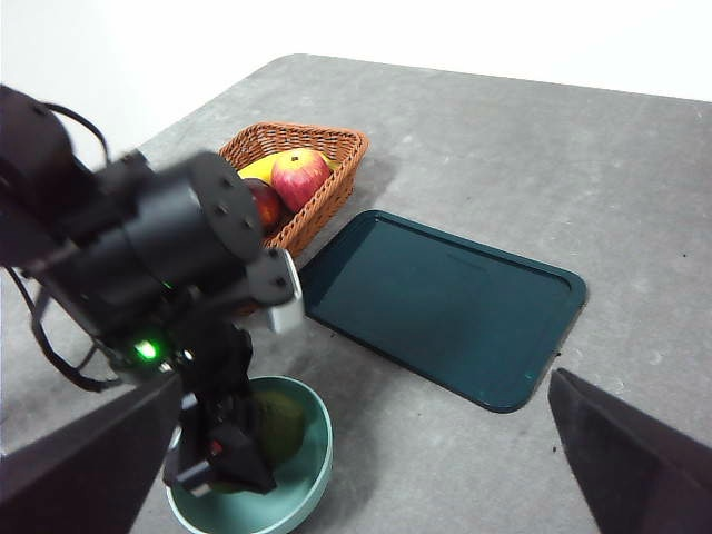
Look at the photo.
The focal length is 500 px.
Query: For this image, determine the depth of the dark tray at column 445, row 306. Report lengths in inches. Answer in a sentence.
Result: The estimated depth of the dark tray at column 445, row 306 from the camera is 18.9in.
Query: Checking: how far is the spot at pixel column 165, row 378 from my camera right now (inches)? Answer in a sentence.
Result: The spot at pixel column 165, row 378 sits 4.6in from the camera.
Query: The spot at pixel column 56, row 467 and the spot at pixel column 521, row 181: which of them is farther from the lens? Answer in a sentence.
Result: Out of the spot at pixel column 56, row 467 and the spot at pixel column 521, row 181, the one further from the camera is the spot at pixel column 521, row 181.
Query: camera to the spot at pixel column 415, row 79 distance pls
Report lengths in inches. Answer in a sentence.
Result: From the viewpoint of this photo, the spot at pixel column 415, row 79 is 32.9in away.
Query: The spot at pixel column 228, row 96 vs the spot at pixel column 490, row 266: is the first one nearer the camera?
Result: No
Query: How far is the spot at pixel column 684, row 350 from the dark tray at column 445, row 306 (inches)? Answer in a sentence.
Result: Going straight from the spot at pixel column 684, row 350 to the dark tray at column 445, row 306 covers 7.8in.
